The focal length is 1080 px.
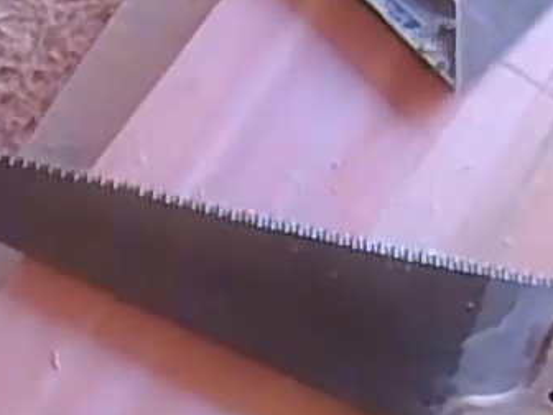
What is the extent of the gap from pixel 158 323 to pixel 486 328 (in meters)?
0.184

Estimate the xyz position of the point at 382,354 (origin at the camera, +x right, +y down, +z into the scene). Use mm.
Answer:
(60, 82, 610)

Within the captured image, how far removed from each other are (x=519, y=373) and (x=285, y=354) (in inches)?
5.14

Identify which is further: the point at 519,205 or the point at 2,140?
the point at 2,140

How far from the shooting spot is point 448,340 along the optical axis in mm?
605

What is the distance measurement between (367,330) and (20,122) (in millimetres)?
342

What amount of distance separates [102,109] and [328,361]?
225mm

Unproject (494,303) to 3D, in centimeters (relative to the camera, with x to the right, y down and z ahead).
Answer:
(12.2, 5.4, 60.4)

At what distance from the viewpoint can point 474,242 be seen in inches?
24.28

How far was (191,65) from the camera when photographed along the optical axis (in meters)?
0.652

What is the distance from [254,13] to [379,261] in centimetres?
16.7

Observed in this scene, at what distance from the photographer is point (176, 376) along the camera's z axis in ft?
2.056

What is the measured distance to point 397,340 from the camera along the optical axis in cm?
61.0

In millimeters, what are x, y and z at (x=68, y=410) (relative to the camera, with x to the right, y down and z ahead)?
(-115, 113, 633)

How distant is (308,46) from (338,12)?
28 millimetres

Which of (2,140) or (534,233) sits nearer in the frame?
(534,233)

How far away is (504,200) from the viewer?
0.619m

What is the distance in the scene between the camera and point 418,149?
24.69 inches

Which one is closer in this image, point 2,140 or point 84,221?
point 84,221

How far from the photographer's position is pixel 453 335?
60.5cm

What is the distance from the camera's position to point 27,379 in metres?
0.638
